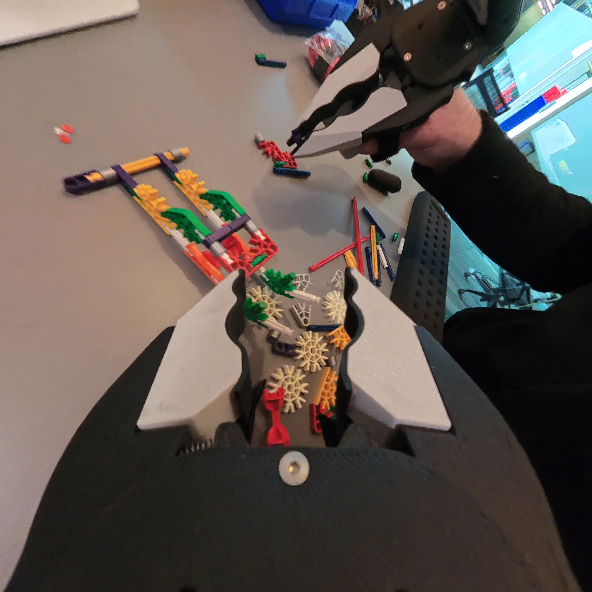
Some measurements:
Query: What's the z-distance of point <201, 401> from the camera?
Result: 6.5cm
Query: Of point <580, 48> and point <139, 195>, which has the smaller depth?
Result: point <139, 195>
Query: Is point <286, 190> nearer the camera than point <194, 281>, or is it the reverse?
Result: point <194, 281>
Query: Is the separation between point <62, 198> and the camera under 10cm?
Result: no
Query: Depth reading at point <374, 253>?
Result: 34.1cm
